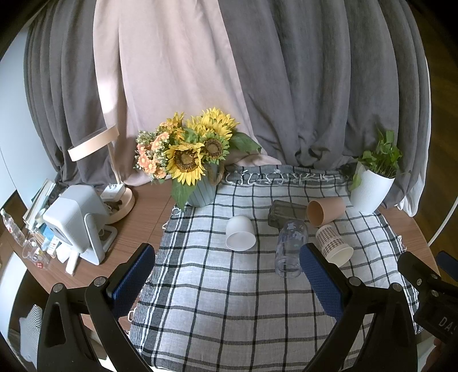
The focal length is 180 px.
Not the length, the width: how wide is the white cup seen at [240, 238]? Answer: I'd say 6.2 cm.
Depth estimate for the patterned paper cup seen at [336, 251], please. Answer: It's 30.0 cm away.
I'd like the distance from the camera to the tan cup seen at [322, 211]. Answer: 41.7 cm, roughly.
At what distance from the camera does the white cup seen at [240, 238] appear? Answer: Close to 38.0 cm.
